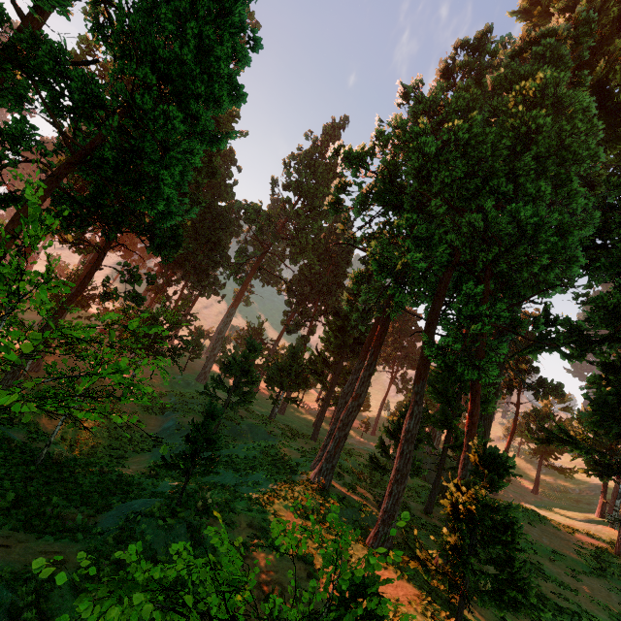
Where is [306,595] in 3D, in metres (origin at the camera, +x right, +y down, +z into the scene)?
(-0.06, 4.10, 4.47)

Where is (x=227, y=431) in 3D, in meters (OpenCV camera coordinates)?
(-7.46, 10.86, 27.91)

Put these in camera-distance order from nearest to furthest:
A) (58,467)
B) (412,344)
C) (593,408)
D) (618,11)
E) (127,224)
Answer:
(58,467)
(127,224)
(593,408)
(618,11)
(412,344)

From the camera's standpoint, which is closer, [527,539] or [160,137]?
[160,137]

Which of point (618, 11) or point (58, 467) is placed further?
point (618, 11)

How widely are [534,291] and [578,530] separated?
25.9m

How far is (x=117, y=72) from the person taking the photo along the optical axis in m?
14.4

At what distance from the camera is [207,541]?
10.3m

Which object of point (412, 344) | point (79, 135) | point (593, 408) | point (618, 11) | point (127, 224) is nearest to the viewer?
point (79, 135)

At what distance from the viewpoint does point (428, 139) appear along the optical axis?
14945mm

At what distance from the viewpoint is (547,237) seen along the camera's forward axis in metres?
13.0

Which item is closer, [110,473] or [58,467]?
[58,467]

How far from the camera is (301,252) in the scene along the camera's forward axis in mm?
42000

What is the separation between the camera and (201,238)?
46.0 m

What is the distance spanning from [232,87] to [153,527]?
749 inches

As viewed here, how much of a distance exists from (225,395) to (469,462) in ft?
105

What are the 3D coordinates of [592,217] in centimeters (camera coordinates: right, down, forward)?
(1260, -414, 1388)

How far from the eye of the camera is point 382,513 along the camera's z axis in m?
13.7

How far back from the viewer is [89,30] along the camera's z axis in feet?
60.6

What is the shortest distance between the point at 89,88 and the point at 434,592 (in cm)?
2369

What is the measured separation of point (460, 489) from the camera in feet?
32.6

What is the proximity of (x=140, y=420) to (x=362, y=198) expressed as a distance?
80.3ft

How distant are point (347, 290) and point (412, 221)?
3098 cm
